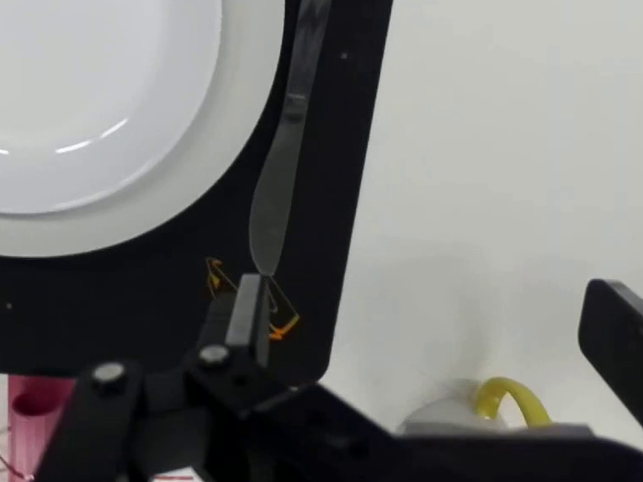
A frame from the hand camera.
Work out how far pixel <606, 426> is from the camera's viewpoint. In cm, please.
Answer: 40.1
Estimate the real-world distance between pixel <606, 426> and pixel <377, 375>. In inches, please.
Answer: 6.6
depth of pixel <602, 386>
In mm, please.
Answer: 389
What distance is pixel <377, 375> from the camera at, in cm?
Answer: 36.5
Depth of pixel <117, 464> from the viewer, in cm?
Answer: 8.5
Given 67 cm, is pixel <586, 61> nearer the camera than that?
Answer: yes
